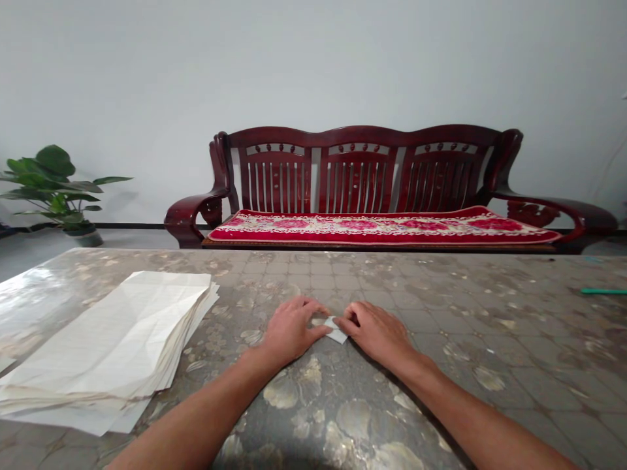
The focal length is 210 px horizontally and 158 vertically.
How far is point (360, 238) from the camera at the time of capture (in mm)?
942

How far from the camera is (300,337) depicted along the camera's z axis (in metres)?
0.31

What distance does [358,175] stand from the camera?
50.80 inches

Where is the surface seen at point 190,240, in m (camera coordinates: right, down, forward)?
(-0.564, 0.035, 0.904)

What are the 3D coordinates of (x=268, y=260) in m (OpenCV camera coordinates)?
(-0.126, 0.093, 0.567)

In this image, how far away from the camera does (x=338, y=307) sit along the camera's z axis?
1.364ft

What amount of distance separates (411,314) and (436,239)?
26.60 inches

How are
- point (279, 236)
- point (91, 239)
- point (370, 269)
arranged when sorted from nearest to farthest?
1. point (370, 269)
2. point (279, 236)
3. point (91, 239)

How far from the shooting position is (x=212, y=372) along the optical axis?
0.968 ft

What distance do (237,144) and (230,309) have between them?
4.103ft

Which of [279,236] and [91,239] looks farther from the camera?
[91,239]

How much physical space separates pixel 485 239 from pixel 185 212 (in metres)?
1.33

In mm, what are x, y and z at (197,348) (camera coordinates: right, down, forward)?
(-190, 247, 328)

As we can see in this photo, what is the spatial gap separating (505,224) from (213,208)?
1573mm

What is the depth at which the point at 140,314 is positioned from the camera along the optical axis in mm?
358

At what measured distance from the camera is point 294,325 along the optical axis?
316 mm

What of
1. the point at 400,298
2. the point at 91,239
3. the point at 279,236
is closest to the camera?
the point at 400,298

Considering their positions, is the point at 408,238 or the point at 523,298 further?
the point at 408,238

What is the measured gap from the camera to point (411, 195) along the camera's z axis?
4.422 feet

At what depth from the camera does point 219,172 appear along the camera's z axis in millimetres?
1224

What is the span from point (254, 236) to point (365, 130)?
3.234ft

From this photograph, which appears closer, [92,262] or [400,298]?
[400,298]

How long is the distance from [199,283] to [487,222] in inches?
57.25
